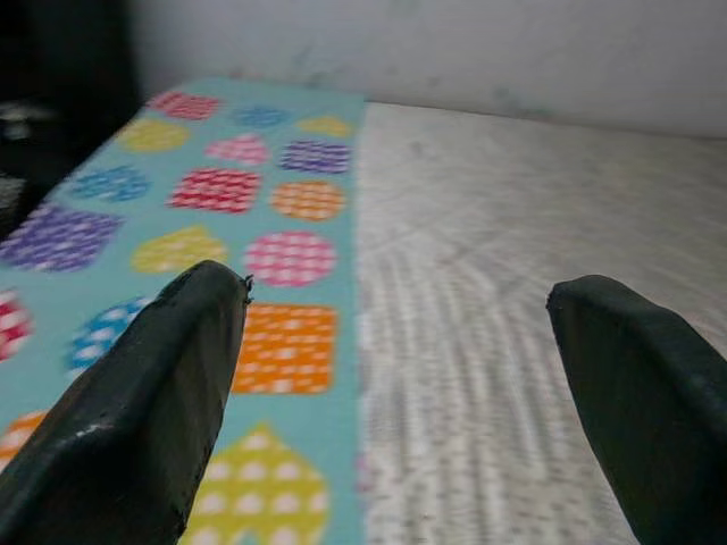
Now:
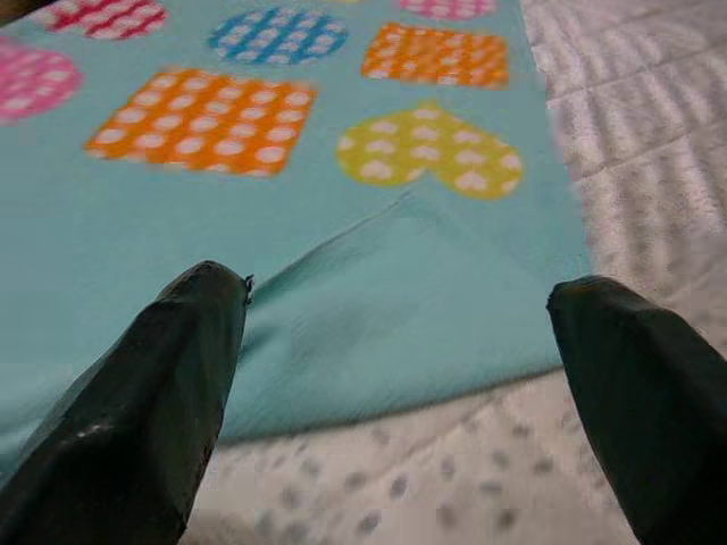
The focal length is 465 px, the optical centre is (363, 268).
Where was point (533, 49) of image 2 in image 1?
[359, 321]
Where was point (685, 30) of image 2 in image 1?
[483, 274]
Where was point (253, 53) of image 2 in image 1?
hidden
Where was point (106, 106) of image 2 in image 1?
out of view
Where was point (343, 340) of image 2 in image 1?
out of view
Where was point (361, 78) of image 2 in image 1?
hidden
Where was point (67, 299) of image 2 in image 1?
out of view
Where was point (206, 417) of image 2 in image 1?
on the gripper
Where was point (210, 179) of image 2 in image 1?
out of view
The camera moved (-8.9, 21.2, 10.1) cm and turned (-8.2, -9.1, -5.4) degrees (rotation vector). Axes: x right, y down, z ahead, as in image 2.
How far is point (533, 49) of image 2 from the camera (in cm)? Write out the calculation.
Same point in image 1: (359, 321)
Lens distortion: small
With the camera's turn undone = (359, 321) rotated by (8.2, 9.1, 5.4) degrees = (431, 257)
Disparity in y = 257 - 49 = 208 px
Pixels from centre = 257 - 268 = -11 px
Depth = (focal length · move down - pixels from centre · move ahead) / disparity = (465 · 21.2 - (-11) · 10.1) / 208 = (9858 - (-111.1)) / 208 = 9969.1 / 208 = 47.9 cm
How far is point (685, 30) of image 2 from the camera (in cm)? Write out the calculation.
Same point in image 1: (483, 274)
Lens distortion: small
With the camera's turn undone = (483, 274) rotated by (8.2, 9.1, 5.4) degrees = (569, 221)
Disparity in y = 221 - 30 = 191 px
Pixels from centre = 221 - 268 = -47 px
Depth = (focal length · move down - pixels from centre · move ahead) / disparity = (465 · 21.2 - (-47) · 10.1) / 191 = (9858 - (-474.7)) / 191 = 10332.7 / 191 = 54.1 cm
